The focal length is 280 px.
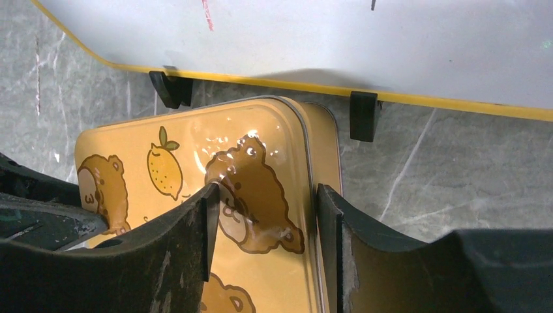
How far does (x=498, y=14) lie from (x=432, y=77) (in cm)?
3.4

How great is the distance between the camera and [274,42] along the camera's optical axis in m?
0.144

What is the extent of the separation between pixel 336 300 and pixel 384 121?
0.107m

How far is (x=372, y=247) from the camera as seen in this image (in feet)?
0.216

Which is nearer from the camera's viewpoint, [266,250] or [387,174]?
[266,250]

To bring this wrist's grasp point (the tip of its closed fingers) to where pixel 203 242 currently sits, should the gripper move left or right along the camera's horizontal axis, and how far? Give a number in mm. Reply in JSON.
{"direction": "left", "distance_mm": 27}

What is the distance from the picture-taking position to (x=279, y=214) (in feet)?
0.448

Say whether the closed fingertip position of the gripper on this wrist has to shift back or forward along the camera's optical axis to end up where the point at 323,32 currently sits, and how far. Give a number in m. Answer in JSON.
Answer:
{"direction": "back", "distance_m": 0.023}

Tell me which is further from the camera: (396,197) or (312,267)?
(396,197)

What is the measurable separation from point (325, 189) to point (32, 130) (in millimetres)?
440

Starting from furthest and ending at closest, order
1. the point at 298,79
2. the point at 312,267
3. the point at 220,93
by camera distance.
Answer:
the point at 220,93, the point at 298,79, the point at 312,267

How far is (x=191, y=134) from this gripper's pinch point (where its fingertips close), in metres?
0.054

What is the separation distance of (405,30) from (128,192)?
0.185 metres

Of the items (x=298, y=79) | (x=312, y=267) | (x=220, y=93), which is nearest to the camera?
(x=312, y=267)

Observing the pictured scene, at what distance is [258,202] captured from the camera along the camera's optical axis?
0.141 m

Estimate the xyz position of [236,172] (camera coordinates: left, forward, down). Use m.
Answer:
(0.023, 0.145, 0.009)

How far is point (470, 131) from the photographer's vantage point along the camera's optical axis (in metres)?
0.149

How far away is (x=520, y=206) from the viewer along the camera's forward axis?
0.143m

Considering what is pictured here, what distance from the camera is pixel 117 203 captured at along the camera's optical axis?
196mm

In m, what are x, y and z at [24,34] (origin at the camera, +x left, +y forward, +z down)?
(0.332, 0.361, -0.155)

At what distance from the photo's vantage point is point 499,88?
0.114 meters

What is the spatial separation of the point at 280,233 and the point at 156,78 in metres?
0.151

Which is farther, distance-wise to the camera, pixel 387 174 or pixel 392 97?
pixel 387 174

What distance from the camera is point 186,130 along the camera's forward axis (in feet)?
0.514

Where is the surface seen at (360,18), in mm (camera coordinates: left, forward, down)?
(-32, 114, -55)

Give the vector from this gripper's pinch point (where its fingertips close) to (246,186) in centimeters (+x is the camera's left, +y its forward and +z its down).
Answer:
(1.2, -0.6, -0.3)

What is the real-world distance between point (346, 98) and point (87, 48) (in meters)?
0.221
